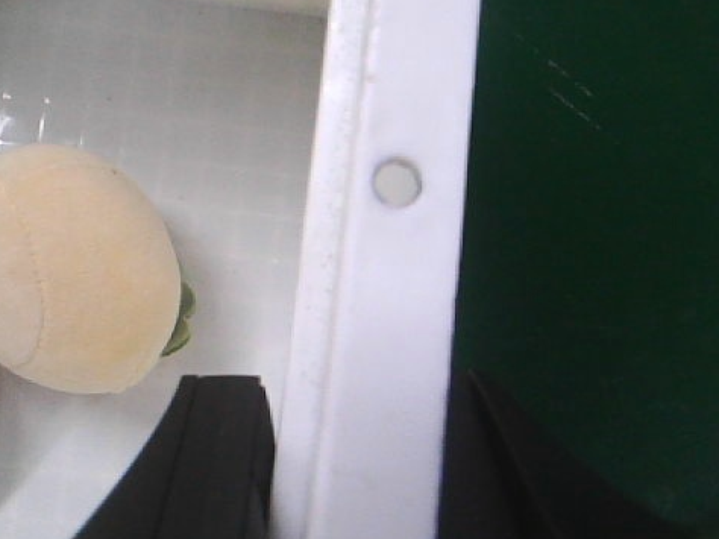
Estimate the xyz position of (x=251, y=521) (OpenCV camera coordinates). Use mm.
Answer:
(-12, 28, 86)

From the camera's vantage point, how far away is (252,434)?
0.099m

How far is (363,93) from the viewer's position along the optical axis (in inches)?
4.03

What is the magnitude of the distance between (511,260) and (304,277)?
224 mm

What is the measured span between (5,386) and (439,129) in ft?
0.856

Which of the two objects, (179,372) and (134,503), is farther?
(179,372)

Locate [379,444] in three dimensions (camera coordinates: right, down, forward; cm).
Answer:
(0.2, 2.1, 9.4)

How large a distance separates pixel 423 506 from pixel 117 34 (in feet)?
0.956

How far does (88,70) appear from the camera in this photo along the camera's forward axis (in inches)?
12.60

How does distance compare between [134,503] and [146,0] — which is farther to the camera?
[146,0]

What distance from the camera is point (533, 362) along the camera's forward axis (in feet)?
1.019

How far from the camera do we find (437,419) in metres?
0.097

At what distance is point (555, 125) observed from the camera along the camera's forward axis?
0.324 m

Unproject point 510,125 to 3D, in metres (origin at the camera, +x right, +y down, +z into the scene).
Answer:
(0.065, -0.062, 0.324)

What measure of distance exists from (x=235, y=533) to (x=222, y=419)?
0.90 inches

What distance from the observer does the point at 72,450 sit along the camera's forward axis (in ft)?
1.004

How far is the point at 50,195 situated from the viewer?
0.799 feet

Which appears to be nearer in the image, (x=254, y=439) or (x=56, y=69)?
(x=254, y=439)

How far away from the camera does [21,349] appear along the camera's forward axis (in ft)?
0.807

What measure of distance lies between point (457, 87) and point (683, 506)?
0.835 ft

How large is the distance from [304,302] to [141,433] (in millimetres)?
223
